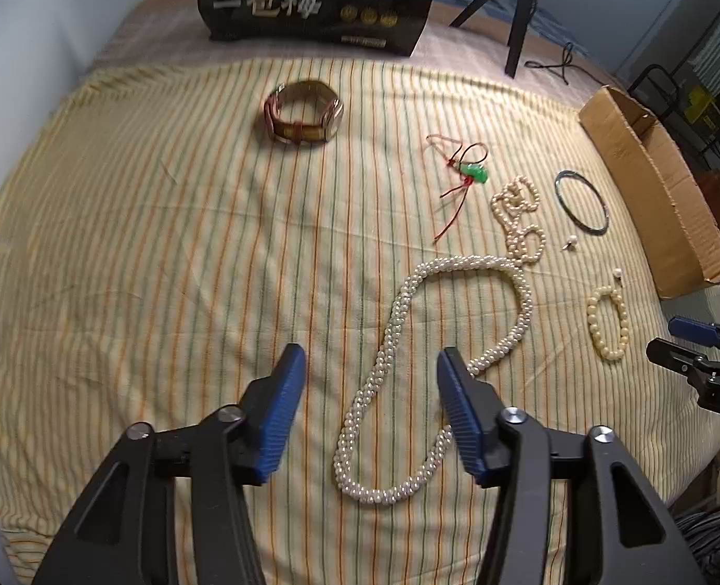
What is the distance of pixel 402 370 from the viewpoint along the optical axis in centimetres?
17.1

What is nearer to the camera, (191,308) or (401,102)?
(191,308)

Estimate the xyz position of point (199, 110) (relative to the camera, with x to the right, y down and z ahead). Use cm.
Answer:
(-12.8, -14.0, 19.9)

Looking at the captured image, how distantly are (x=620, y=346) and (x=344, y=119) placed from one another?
293mm

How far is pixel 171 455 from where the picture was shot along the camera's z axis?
0.065m

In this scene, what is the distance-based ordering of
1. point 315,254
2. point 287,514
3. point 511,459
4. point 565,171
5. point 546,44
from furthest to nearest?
point 546,44 > point 565,171 > point 315,254 > point 287,514 > point 511,459

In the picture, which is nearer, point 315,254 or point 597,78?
point 315,254

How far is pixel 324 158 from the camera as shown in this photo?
0.669ft

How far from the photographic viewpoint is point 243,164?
0.628 ft

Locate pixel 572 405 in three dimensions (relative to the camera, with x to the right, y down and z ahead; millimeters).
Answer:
(146, 82, 177)

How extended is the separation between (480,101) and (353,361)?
26.7 cm

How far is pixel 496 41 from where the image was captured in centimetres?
33.9

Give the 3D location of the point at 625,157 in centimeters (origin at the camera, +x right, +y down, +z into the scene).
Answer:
(28.7, -14.0, 23.3)

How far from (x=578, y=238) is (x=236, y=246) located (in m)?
0.262

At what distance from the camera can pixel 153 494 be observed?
0.052 metres

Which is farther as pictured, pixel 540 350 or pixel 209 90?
pixel 209 90

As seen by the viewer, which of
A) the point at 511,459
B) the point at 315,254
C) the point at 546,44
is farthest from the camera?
the point at 546,44

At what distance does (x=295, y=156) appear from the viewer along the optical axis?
200mm

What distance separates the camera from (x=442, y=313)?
18.4cm

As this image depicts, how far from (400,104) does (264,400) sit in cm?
24.7

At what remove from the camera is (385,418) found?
0.530 ft

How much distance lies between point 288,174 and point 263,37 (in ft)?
0.688

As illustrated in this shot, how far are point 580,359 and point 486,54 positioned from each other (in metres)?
0.383
